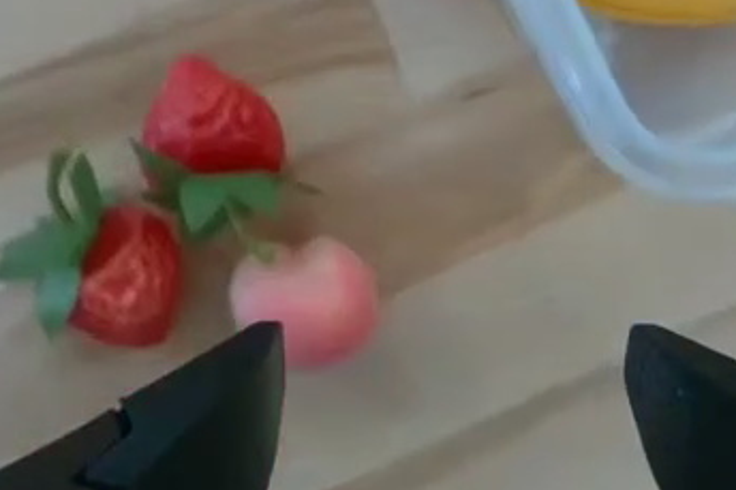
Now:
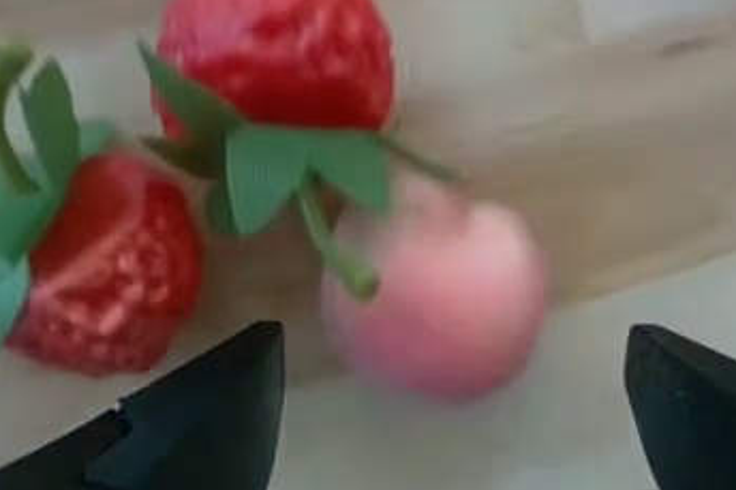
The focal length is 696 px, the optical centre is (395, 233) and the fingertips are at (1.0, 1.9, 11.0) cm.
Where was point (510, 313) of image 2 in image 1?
[347, 300]
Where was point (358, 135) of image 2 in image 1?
[258, 173]
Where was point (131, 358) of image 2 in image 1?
[143, 322]
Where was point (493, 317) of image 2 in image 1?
[337, 303]
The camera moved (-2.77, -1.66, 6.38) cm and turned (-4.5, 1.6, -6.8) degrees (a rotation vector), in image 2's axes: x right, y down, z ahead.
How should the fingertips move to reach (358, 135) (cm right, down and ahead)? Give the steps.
Match in image 1: (258, 173)
Lens distortion: small
Corrected for the turn = (258, 173) rotated by (4.5, -1.6, 6.8) degrees = (248, 100)
Shift in x = 248 − 358 = -110 px
Pixels from centre = 248 − 395 = -147 px
Depth = (focal length × move right − pixels from centre × move ahead) / shift = (696 × (-2.77) − (-147) × 6.38) / (-110) = (-1927.92 − (-937.86)) / (-110) = -990.06 / (-110) = 9.0 cm
Right of the camera = (x − centre x) × depth / focal length = (358 − 395) × 9.0 / 696 = -0.5 cm
Down from the camera = (y − centre y) × depth / focal length = (135 − 233) × 9.0 / 696 = -1.3 cm
From the fingertips = (right, down, depth) − fingertips = (-0.5, -1.3, 9.0) − (1.0, 1.9, 11.0) = (-1.5, -3.2, -2.0) cm
Between the fingers? no
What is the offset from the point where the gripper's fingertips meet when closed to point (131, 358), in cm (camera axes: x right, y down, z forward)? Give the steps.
Match in image 1: (143, 322)
Lens distortion: small
Corrected for the turn = (143, 322) rotated by (4.5, -1.6, 6.8) degrees = (117, 236)
Shift in y = 236 − 358 = -122 px
Pixels from centre = 236 − 233 = 3 px
Depth = (focal length × move down − pixels from centre × move ahead) / shift = (696 × (-1.66) − 3 × 6.38) / (-122) = (-1155.36 − 19.14) / (-122) = -1174.5 / (-122) = 9.6 cm
Right of the camera = (x − centre x) × depth / focal length = (131 − 395) × 9.6 / 696 = -3.6 cm
Down from the camera = (y − centre y) × depth / focal length = (358 − 233) × 9.6 / 696 = 1.7 cm
From the fingertips = (right, down, depth) − fingertips = (-3.6, 1.7, 9.6) − (1.0, 1.9, 11.0) = (-4.6, -0.2, -1.4) cm
Between the fingers? maybe
